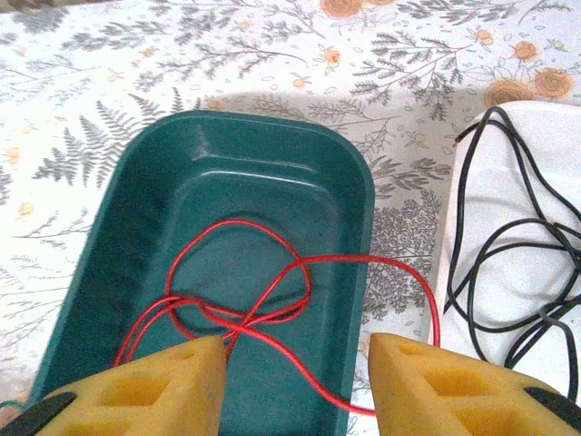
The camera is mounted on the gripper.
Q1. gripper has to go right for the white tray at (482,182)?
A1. Yes

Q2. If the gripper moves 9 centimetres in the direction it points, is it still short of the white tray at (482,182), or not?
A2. Yes

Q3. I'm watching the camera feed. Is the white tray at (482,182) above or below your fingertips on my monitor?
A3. Above

